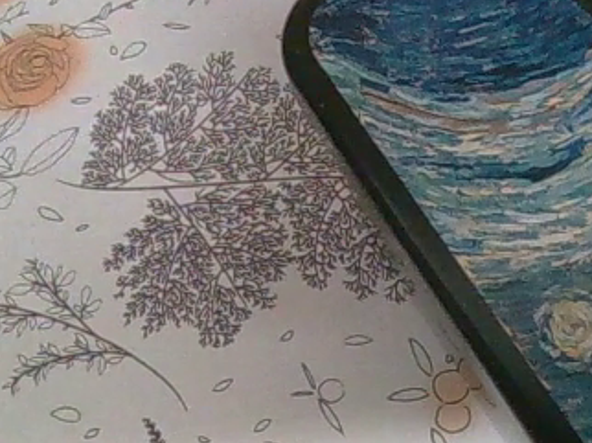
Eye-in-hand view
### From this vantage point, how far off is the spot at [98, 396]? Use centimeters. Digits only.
20.4

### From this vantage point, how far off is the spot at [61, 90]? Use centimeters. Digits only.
24.1

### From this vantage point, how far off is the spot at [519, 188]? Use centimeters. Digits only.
10.8

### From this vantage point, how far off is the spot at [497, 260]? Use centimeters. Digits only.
10.5

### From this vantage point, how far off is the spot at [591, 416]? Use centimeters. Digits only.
9.5

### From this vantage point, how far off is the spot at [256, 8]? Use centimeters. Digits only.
23.6

